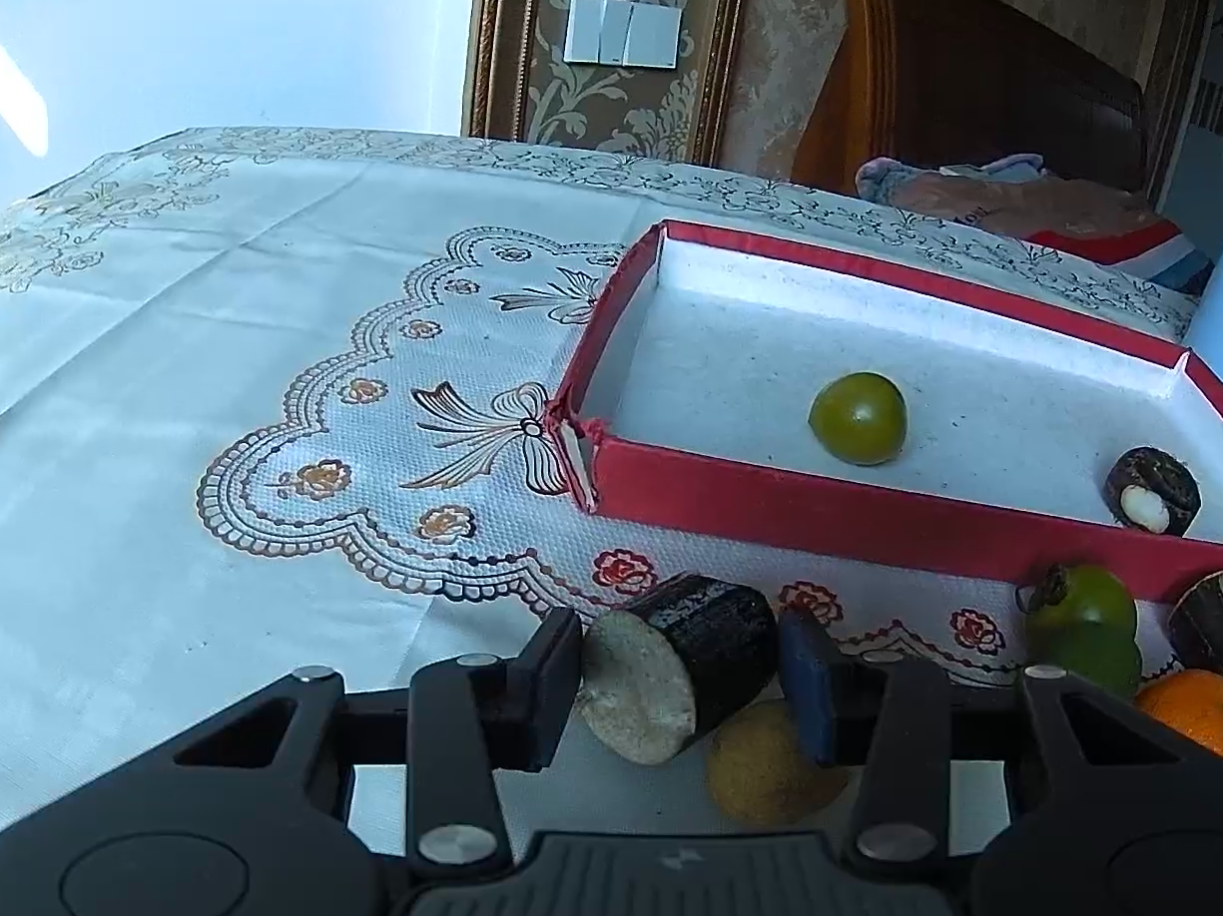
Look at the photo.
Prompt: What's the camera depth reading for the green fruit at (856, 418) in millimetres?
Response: 250

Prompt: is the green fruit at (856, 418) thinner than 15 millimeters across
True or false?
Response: False.

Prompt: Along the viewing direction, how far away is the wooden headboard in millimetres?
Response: 1221

